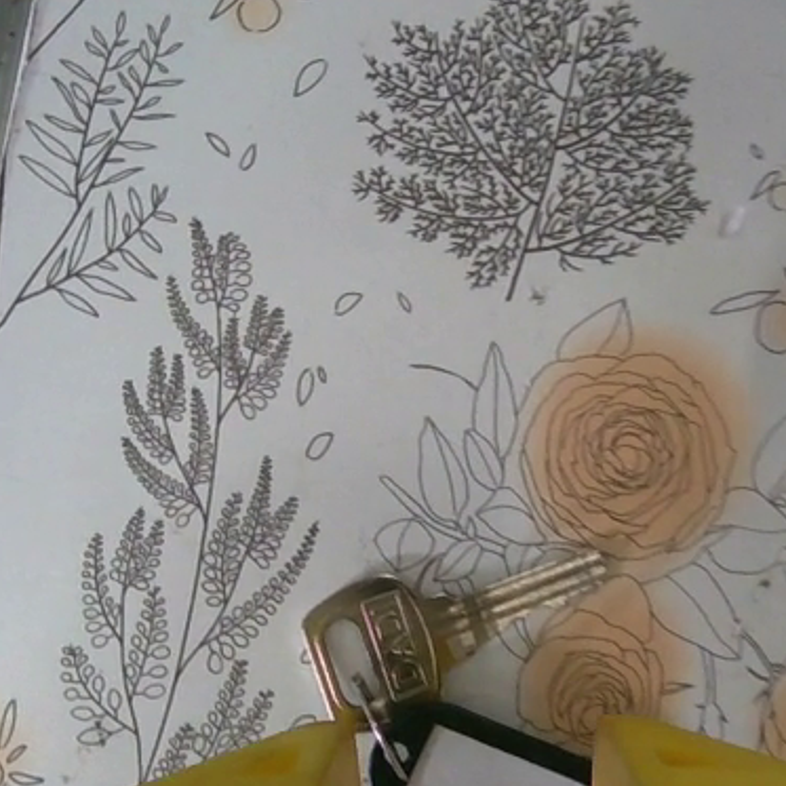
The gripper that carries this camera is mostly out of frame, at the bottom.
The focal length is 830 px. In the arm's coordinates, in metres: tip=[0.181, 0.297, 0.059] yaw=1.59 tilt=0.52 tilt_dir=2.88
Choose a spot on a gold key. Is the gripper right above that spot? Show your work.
Gold key: pixel (399, 624)
Spot straight below the gripper: (432, 675)
Error right in the image ≈ -0.006 m
Error up in the image ≈ 0.008 m
Image right, in the arm's axes = (cos(yaw), sin(yaw)) = (cos(1.59), sin(1.59)) = (-0.019, 1.000)
Image up, in the arm's axes = (-sin(yaw), cos(yaw)) = (-1.000, -0.019)
Move = error right × image right + error up × image up = -0.006 × (-0.019, 1.000) + 0.008 × (-1.000, -0.019) = (-0.008, -0.006) m
Goal = tip + move = (0.181, 0.297) + (-0.008, -0.006) = (0.173, 0.291) m
Length of the move = √((-0.008)² + (-0.006)²) = 0.010 m
Lined up (within 0.02 m)? 0.010 < 0.02, so yes
